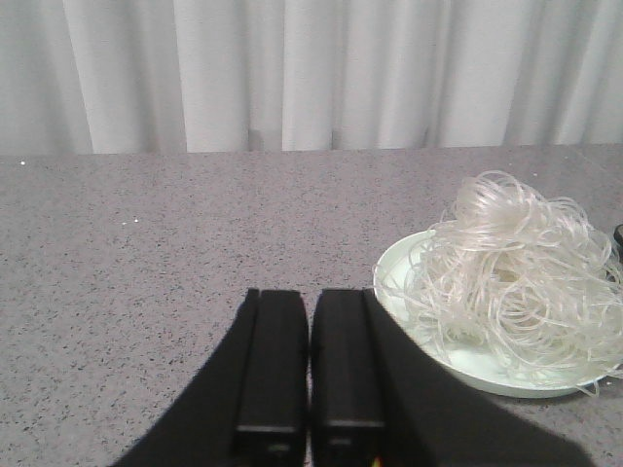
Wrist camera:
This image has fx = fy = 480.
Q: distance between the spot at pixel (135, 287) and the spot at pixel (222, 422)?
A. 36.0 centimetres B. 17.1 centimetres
A
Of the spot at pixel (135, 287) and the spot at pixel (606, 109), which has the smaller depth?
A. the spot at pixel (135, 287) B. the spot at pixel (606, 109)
A
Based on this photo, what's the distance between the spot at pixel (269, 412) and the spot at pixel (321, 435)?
0.9 centimetres
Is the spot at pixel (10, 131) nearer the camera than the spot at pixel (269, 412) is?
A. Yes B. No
B
